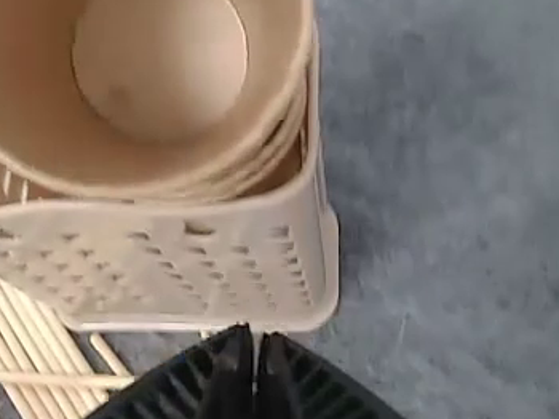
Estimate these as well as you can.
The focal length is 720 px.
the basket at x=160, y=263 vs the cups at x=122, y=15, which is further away basket
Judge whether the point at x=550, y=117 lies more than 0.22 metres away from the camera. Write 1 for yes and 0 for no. 1
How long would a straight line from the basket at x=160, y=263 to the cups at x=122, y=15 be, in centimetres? 9.3
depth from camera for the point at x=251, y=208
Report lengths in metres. 0.214
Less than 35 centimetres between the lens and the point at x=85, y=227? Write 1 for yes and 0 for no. 1
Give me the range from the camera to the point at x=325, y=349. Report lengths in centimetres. 35.1
